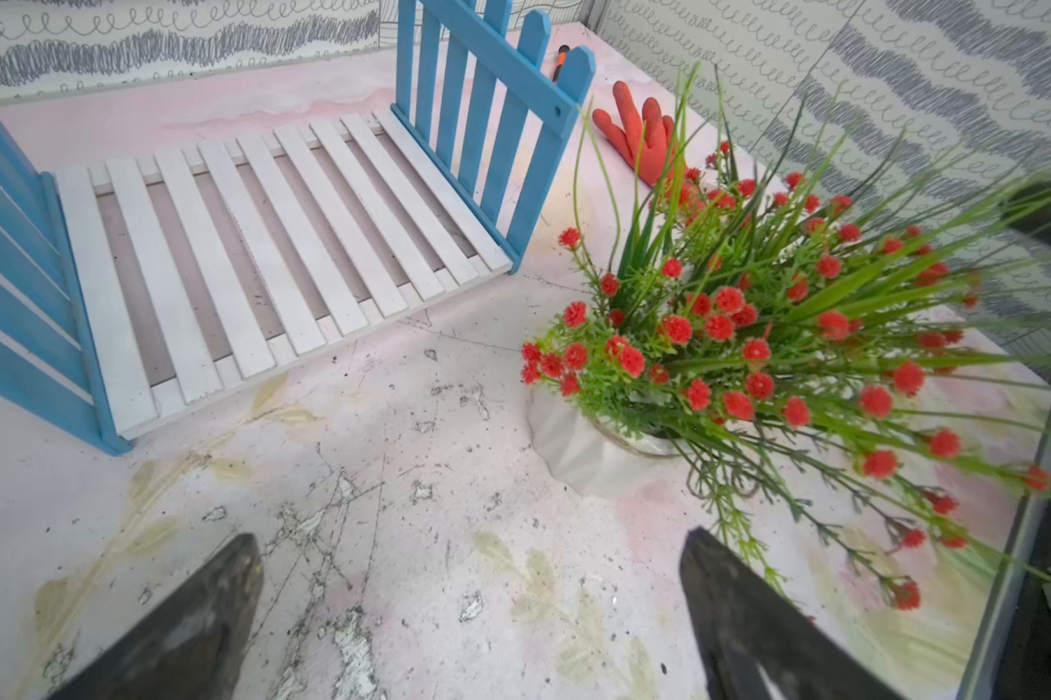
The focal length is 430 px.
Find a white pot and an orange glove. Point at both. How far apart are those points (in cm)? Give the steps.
White pot: pixel (601, 463), depth ≈ 23.4 cm
Orange glove: pixel (652, 121), depth ≈ 47.2 cm
Offset in the image plane ≈ 30.3 cm
Depth offset = 47.2 - 23.4 = 23.8 cm
Distance = sqrt(offset in the image plane^2 + depth offset^2) = sqrt(30.3^2 + 23.8^2) = 38.5 cm
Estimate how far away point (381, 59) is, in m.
0.504
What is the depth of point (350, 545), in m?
0.233
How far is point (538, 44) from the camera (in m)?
0.254
